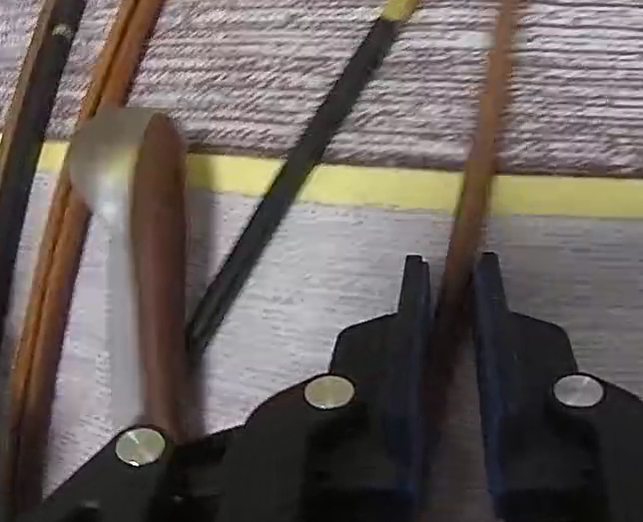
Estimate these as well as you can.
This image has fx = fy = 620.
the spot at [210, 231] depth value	6 inches
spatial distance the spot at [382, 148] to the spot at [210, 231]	2 inches
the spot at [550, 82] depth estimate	6 inches
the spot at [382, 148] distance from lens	6 inches
